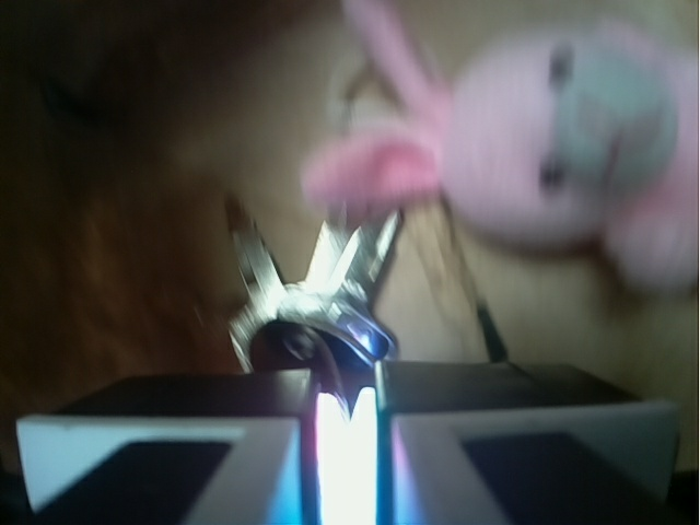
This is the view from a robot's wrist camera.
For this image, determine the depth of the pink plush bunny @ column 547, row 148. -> 0.055 metres
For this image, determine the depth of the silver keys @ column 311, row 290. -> 0.095 metres
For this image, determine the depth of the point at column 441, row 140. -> 0.071 metres
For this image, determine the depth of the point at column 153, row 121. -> 0.114 metres
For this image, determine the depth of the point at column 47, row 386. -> 0.085 metres
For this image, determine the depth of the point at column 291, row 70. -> 0.101 metres
